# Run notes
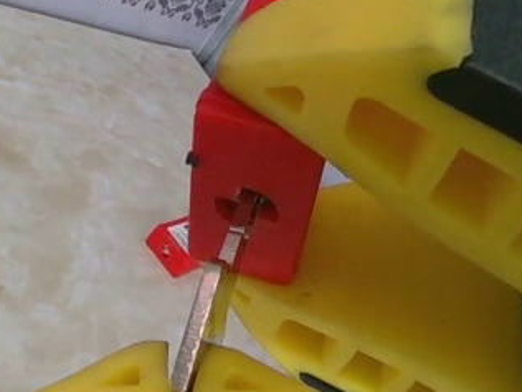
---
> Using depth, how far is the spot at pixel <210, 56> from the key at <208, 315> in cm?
approximately 77.9 centimetres
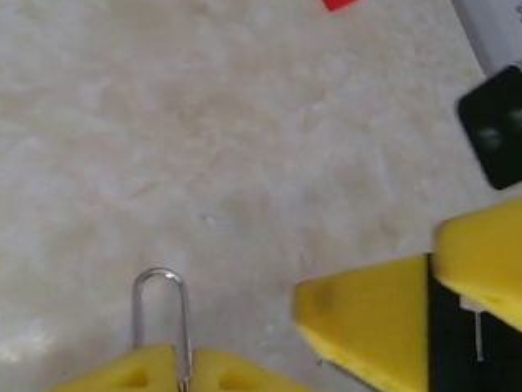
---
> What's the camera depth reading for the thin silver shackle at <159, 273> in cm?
approximately 35.2 centimetres
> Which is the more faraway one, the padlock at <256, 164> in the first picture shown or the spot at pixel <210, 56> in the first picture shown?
the spot at pixel <210, 56> in the first picture shown
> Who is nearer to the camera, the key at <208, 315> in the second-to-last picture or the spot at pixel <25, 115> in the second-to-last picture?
the key at <208, 315> in the second-to-last picture
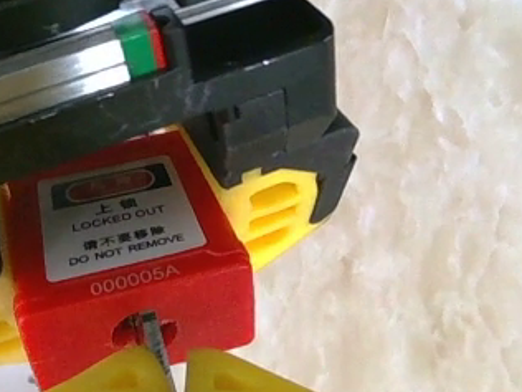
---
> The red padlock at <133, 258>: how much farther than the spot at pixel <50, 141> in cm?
approximately 2.3 centimetres
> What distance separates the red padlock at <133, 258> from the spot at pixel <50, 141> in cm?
approximately 2.9 centimetres
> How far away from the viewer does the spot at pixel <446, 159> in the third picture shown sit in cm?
approximately 38.5 centimetres
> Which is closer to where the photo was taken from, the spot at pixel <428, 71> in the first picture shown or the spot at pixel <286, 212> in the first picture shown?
the spot at pixel <428, 71> in the first picture shown
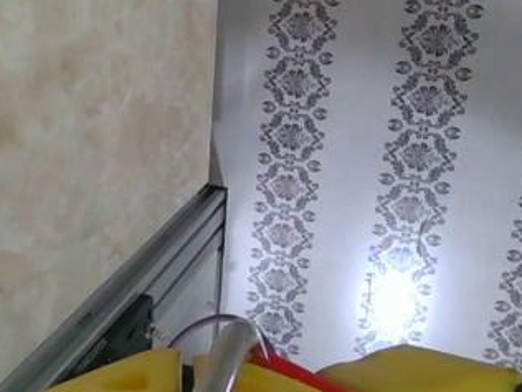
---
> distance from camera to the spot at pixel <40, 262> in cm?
approximately 39.2 centimetres
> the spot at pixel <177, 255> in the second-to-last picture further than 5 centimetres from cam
yes
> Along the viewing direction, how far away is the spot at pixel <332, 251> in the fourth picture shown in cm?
approximately 75.1 centimetres
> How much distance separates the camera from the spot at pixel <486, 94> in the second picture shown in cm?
approximately 25.8 centimetres
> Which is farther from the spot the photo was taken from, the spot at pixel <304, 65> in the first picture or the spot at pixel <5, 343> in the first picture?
the spot at pixel <5, 343> in the first picture
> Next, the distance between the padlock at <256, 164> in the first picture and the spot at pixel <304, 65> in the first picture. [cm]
approximately 2.1 centimetres
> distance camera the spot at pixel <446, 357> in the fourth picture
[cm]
approximately 15.0 centimetres
